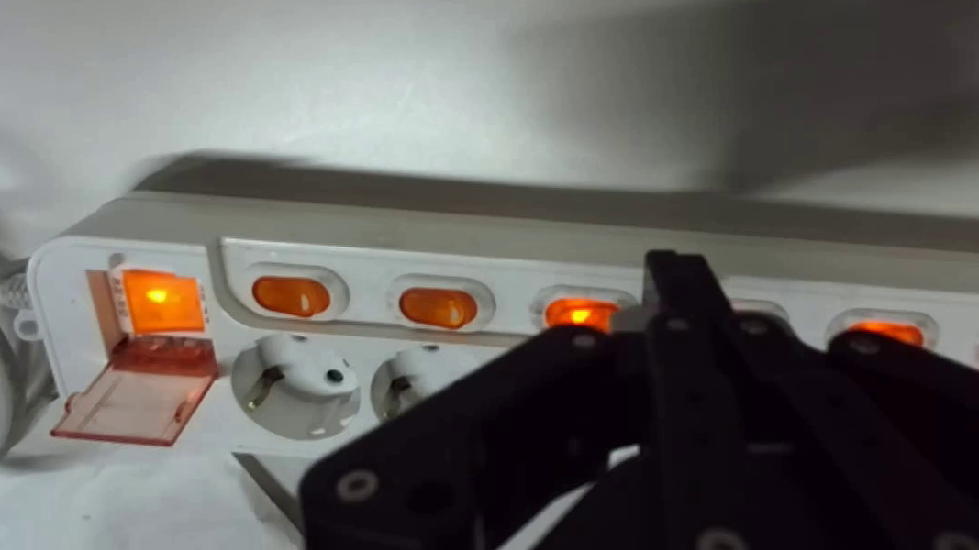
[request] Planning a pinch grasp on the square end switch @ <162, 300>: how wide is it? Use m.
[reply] 0.023 meters.
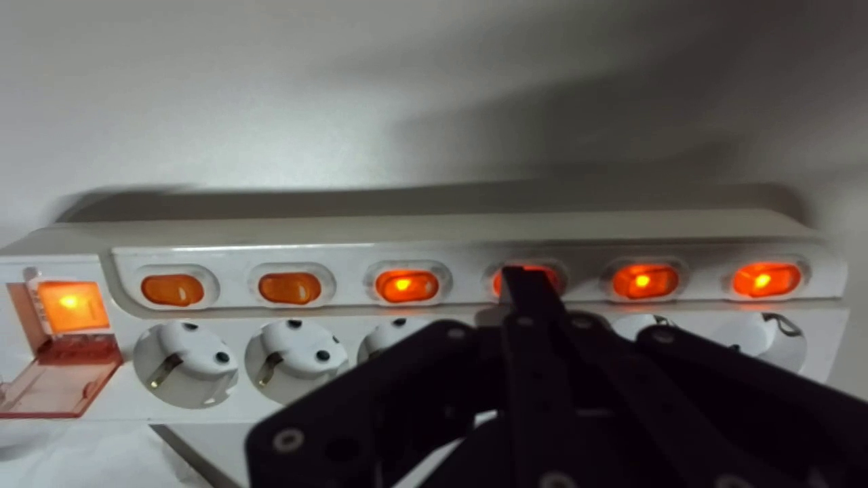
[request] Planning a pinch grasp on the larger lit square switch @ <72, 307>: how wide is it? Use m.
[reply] 0.023 meters.
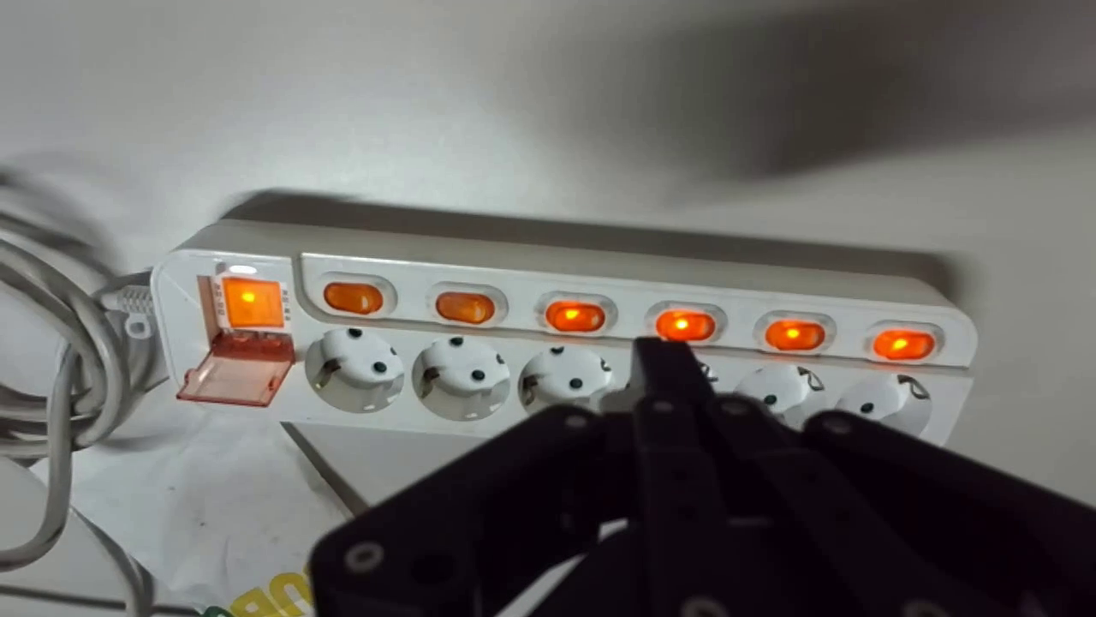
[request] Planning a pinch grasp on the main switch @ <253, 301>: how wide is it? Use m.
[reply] 0.022 meters.
